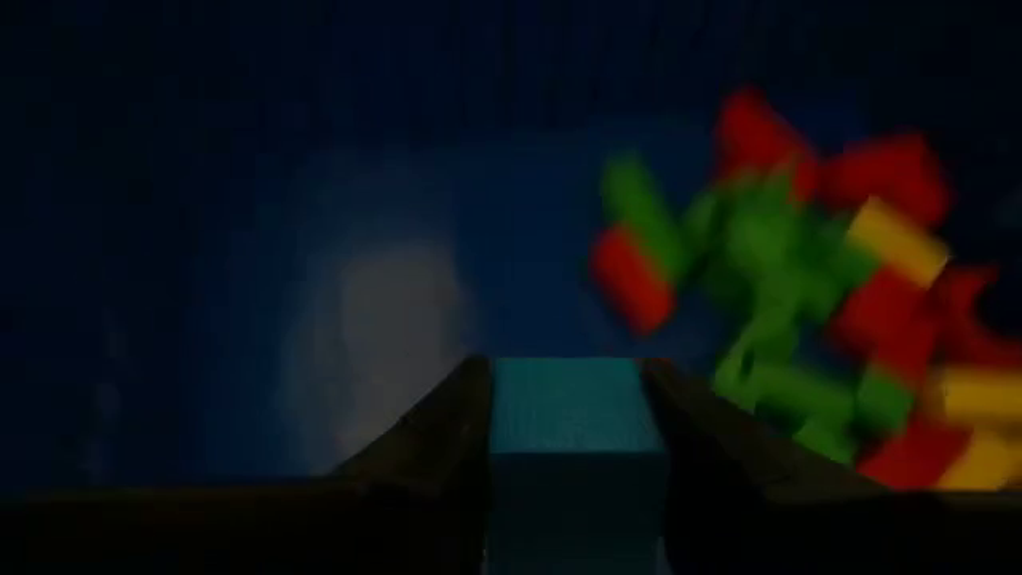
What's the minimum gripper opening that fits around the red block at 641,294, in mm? 32 mm
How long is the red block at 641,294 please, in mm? 66 mm
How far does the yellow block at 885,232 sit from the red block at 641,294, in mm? 172 mm
